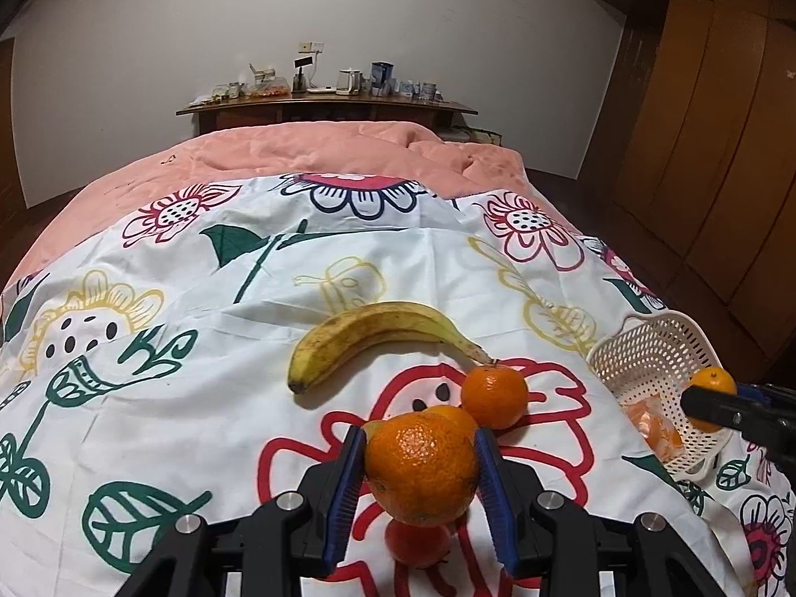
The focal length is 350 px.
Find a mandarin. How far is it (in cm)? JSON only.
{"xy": [494, 399], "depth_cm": 18.4}
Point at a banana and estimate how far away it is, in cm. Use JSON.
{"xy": [373, 332], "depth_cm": 22.8}
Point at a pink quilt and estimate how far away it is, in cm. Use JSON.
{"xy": [337, 154], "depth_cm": 67.2}
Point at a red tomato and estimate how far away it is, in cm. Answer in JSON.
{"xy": [418, 543], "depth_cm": 13.6}
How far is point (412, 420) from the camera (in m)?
0.113
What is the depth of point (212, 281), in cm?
27.4
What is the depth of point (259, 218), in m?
0.361
